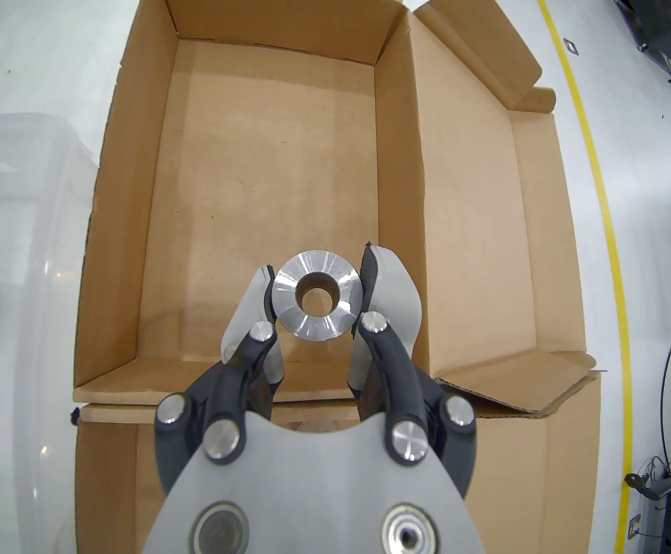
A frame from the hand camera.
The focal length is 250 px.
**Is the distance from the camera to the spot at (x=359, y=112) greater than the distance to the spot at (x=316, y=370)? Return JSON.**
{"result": true}

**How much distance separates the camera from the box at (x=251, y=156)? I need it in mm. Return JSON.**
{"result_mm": 230}

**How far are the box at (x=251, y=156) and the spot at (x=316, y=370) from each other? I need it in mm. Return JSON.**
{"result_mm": 196}

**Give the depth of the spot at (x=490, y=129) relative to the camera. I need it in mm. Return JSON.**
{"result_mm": 267}

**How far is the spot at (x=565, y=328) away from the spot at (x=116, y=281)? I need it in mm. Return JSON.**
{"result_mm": 447}

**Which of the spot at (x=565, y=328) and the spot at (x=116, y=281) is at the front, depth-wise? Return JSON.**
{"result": "spot at (x=116, y=281)"}

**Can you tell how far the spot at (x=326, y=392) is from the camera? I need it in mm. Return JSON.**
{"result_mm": 152}

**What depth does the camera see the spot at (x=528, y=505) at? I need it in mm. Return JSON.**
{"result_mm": 225}

